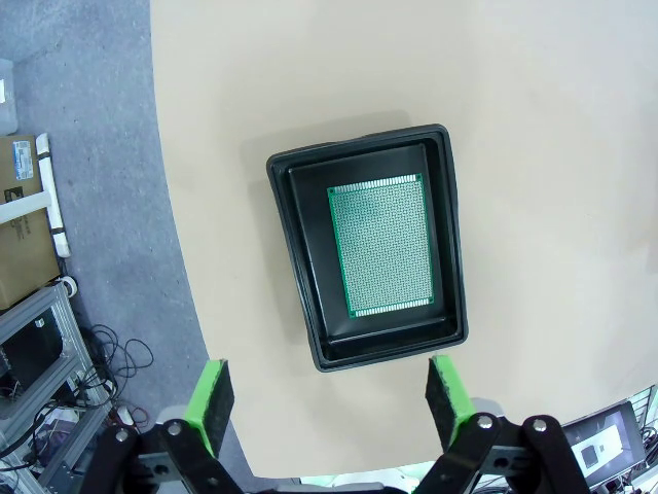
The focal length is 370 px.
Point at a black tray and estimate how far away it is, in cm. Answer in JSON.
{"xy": [343, 340], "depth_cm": 33.6}
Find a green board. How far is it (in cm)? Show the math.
Position in the image: (377, 215)
Endpoints: (339, 253), (428, 237)
Size in pixels = sqrt((428 - 339)^2 + (253 - 237)^2) = 90 px
Actual size ≈ 7.8 cm
Depth = focal length * actual size / size in pixels = 370 * 7.8 / 90 = 32.1 cm
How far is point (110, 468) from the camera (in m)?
0.087
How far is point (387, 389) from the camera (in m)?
0.362
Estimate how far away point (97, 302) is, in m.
1.256
